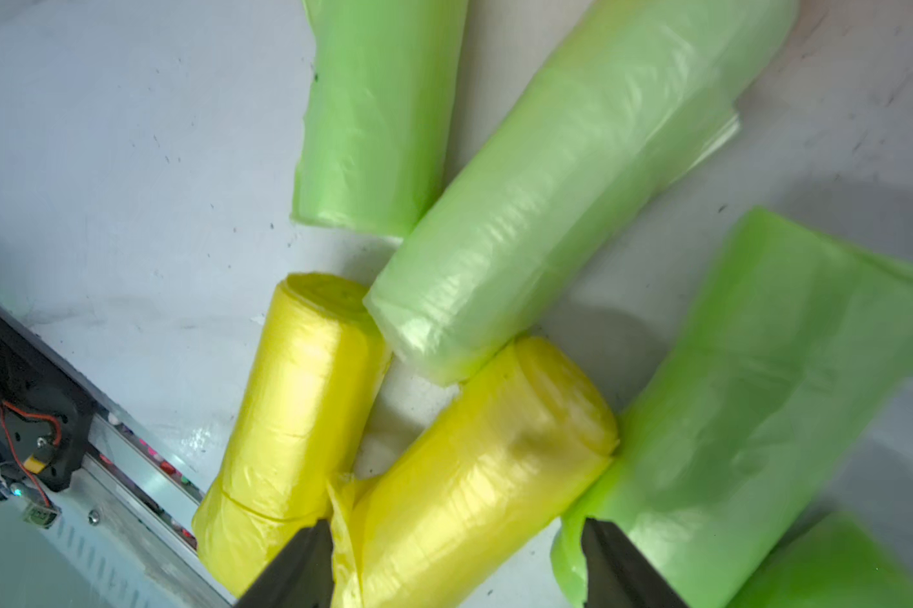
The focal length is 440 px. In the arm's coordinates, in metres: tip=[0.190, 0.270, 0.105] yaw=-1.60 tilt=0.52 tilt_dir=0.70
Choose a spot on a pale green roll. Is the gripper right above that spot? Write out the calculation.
Pale green roll: pixel (576, 142)
Spot straight below the gripper: (504, 465)
Offset right in the image ~ 0.019 m
Offset up in the image ~ 0.090 m
Image right, in the arm's axes = (cos(yaw), sin(yaw)) = (cos(-1.60), sin(-1.60)) = (-0.029, -1.000)
Image up, in the arm's axes = (-sin(yaw), cos(yaw)) = (1.000, -0.029)
Move = offset right * image right + offset up * image up = 0.019 * (-0.029, -1.000) + 0.090 * (1.000, -0.029) = (0.089, -0.022) m
Goal = tip + move = (0.190, 0.270) + (0.089, -0.022) = (0.279, 0.248) m
Distance to move = sqrt(0.089**2 + (-0.022)**2) = 0.092 m
Lined up (within 0.02 m)? 0.092 >= 0.02, so no
